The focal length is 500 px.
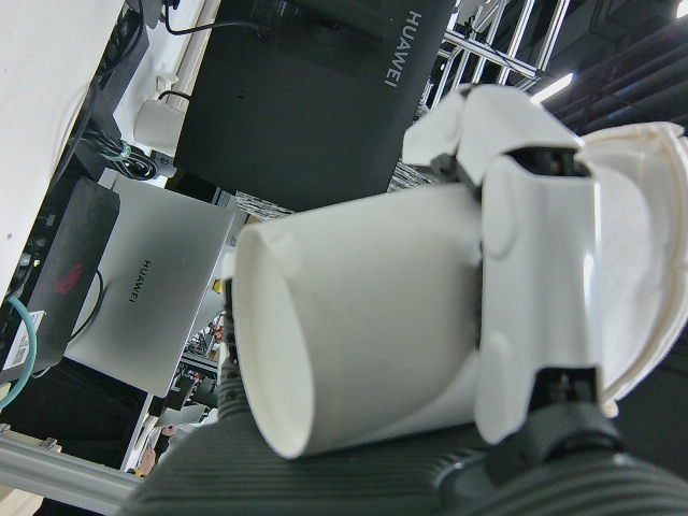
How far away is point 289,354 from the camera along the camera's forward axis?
0.100 metres

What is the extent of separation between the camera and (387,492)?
93 mm

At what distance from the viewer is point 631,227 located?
118 millimetres

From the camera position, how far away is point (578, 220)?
0.084 meters

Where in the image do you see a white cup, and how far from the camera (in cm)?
(355, 343), 9.5 cm

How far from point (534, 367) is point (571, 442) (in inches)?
0.50

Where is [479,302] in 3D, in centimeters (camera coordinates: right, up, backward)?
(2.8, -0.8, -10.4)

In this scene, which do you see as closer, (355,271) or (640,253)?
(355,271)

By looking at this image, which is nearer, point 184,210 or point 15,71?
point 15,71

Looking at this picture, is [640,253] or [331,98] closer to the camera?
[640,253]

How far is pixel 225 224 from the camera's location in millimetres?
793

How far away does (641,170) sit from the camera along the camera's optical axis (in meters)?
0.121

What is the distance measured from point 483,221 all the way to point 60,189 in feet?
1.932

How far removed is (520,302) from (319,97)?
0.673 metres

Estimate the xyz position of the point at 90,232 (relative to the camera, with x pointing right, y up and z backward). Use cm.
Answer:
(-34.3, 3.9, -67.1)

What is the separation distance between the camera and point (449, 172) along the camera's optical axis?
0.115 m

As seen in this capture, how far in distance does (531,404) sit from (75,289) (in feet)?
2.390

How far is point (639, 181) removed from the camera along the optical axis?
12.1 cm
